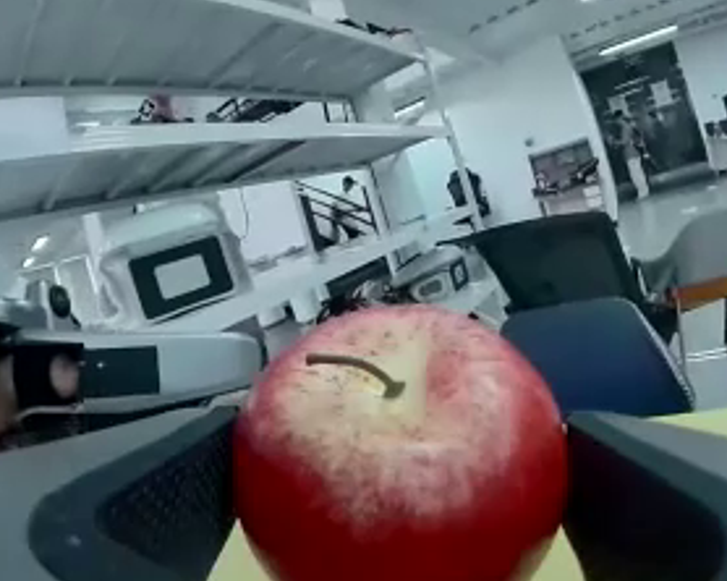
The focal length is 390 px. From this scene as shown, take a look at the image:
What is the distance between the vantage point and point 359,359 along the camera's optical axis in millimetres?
83

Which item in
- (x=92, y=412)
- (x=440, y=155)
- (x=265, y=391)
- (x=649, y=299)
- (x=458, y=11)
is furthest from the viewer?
(x=440, y=155)

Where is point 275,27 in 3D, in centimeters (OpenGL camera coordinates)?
(-31.8, 88.6, -115.1)

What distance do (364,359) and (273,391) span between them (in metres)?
0.02

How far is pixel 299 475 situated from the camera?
2.82 inches

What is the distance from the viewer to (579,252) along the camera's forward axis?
1.02 meters

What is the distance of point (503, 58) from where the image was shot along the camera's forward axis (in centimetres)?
450.1

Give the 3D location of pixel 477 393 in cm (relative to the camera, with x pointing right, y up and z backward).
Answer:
(2.2, -2.1, -7.6)

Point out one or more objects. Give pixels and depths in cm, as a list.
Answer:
- red fruit [398, 469]: 6.7 cm

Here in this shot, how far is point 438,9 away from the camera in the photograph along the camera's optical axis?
3208 mm

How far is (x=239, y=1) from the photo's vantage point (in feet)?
3.15

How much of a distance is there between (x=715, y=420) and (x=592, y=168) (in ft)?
16.09

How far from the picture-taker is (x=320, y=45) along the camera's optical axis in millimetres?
1392

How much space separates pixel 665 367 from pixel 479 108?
201.76 inches

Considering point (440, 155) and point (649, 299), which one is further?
point (440, 155)

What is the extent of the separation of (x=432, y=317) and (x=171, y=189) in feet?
4.99

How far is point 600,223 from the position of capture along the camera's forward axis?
2.993 feet
